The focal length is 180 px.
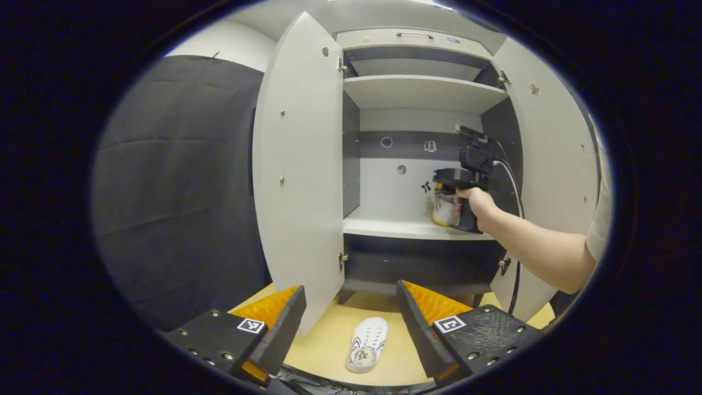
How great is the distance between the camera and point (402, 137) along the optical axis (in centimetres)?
60.4

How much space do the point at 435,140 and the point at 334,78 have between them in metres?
0.446

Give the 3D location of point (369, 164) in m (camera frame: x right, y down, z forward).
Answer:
(0.072, -0.152, 0.667)

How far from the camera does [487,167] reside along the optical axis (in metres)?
0.291

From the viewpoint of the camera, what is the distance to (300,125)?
8.83 inches

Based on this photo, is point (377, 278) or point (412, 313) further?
point (377, 278)

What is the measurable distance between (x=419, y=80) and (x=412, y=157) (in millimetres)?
332

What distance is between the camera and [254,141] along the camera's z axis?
162mm

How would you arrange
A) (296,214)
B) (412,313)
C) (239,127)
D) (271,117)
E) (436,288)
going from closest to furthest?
(412,313) < (271,117) < (296,214) < (436,288) < (239,127)

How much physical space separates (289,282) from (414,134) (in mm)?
646

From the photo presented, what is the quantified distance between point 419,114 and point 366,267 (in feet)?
2.172

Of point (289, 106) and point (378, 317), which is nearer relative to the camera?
point (289, 106)

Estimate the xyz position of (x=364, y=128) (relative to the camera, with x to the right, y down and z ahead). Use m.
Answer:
(0.055, -0.313, 0.633)

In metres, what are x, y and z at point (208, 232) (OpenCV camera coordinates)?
(-0.756, 0.206, 0.687)

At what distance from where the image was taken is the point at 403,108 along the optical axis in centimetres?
56.9

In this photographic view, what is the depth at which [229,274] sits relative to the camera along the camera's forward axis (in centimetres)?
76.0

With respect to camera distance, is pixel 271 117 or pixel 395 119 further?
pixel 395 119

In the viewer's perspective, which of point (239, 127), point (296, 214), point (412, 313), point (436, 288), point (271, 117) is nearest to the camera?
point (412, 313)

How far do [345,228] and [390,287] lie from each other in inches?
9.50

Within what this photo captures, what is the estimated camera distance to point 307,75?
0.697 ft

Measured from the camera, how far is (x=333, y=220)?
37.0cm

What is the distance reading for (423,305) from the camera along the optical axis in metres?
0.101

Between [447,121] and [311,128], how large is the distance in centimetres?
55.4
